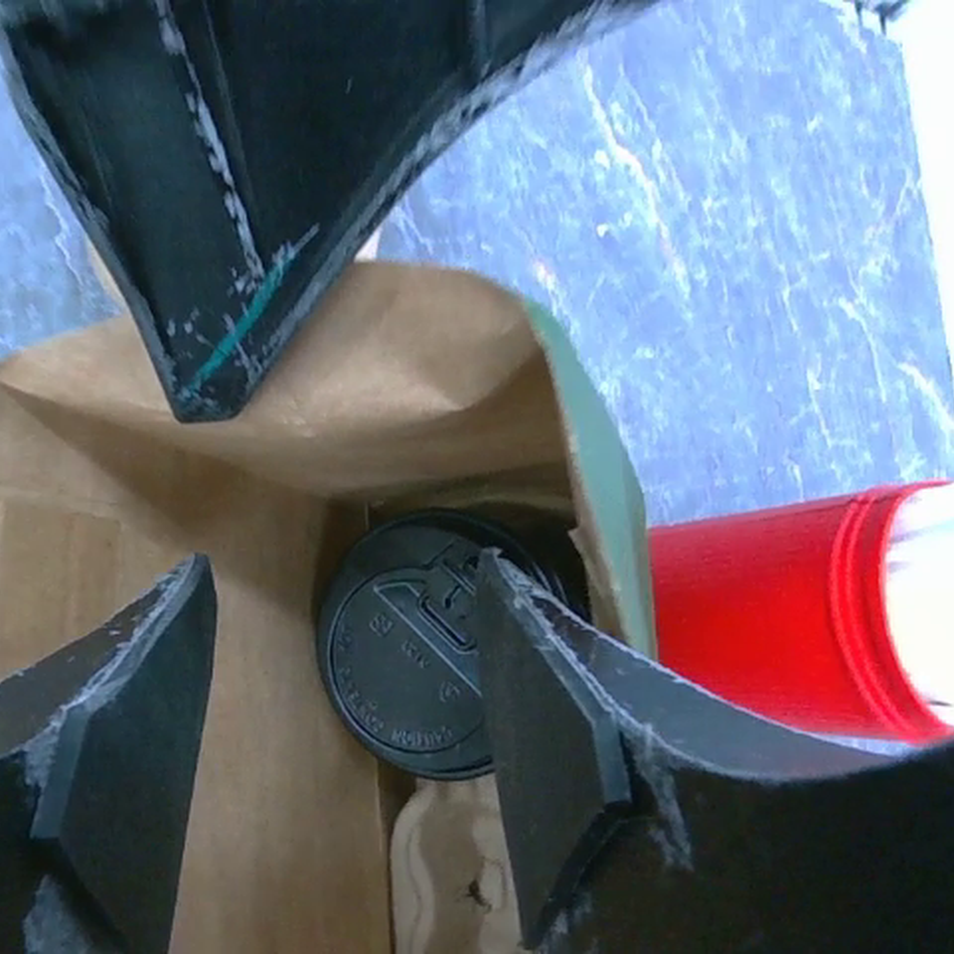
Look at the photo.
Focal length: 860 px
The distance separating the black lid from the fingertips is 0.147 metres.
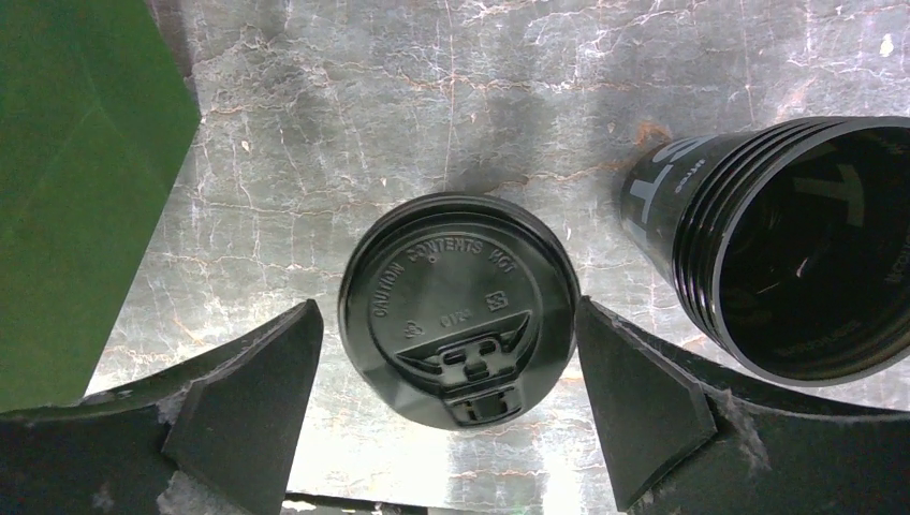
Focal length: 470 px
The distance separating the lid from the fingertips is 0.011 metres.
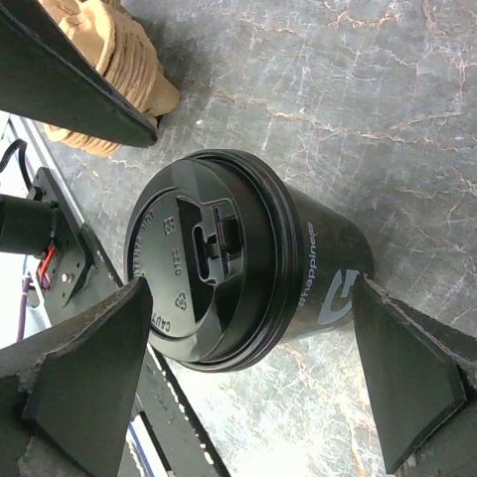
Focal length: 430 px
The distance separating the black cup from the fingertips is 0.014 metres.
